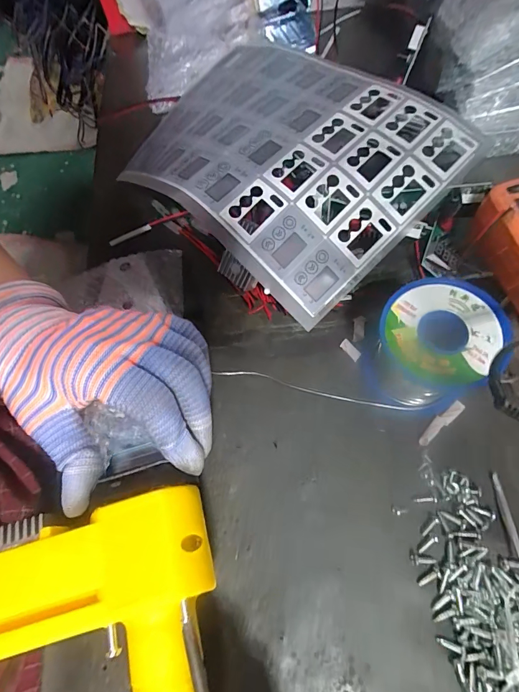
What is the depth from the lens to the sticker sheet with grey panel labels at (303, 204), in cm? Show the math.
Edge pixels: (203, 77), (401, 239)
Real size across the line of sight ≈ 21.1 cm
Size in pixels = √((401 − 203)² + (239 − 77)²) = 256 px
Focal length ≈ 360 px
Depth = focal length × real size / size in pixels = 360 × 21.1 / 256 = 29.7 cm
